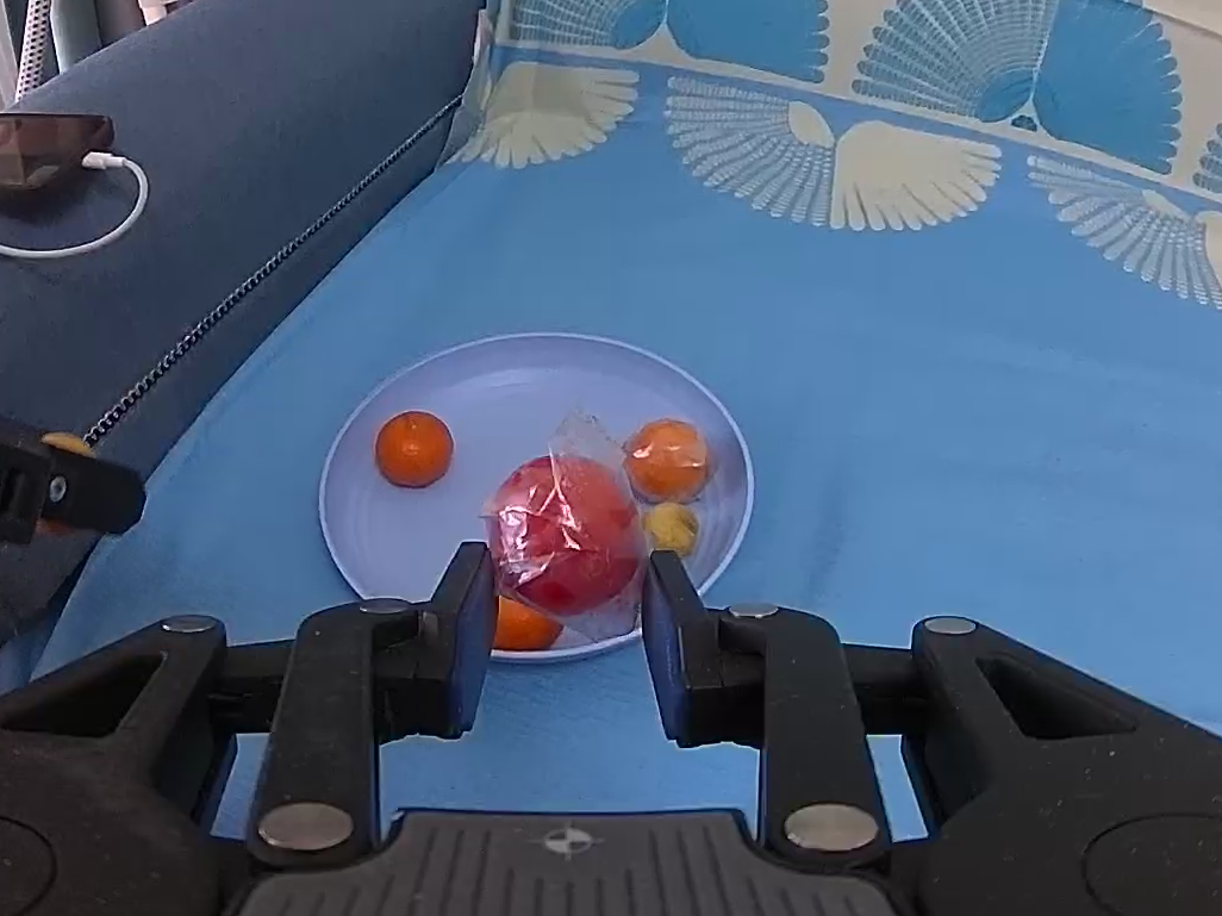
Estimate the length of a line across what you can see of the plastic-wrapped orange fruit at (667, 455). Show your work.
Actual span: about 3.8 cm
Edges: (667, 418), (667, 500)
Span in pixels = 500 - 418 = 82 px
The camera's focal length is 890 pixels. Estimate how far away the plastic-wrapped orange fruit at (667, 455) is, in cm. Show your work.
Distance from the camera = focal length * actual span / span in pixels = 890 * 3.8 / 82 = 41.2 cm
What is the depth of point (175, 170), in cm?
45.0
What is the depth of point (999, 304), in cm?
52.4
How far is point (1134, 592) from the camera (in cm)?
35.3
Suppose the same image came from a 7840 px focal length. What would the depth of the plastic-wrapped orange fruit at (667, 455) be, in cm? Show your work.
Distance from the camera = focal length * actual span / span in pixels = 7840 * 3.8 / 82 = 363.3 cm
